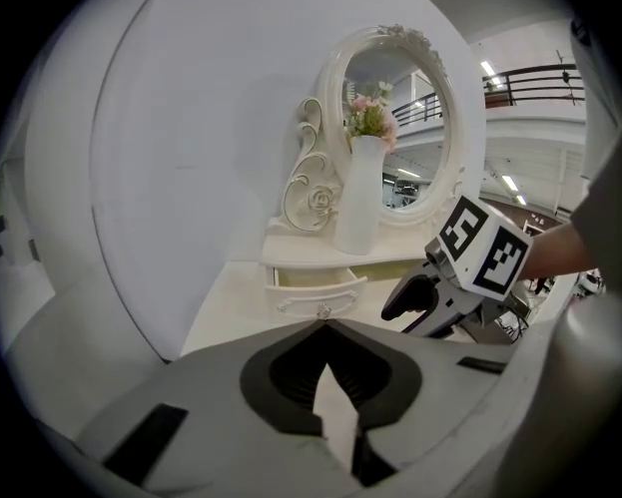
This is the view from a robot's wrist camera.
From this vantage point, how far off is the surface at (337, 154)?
11.7 inches

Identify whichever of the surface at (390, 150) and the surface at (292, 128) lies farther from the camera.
the surface at (292, 128)

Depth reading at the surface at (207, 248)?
14.6 inches

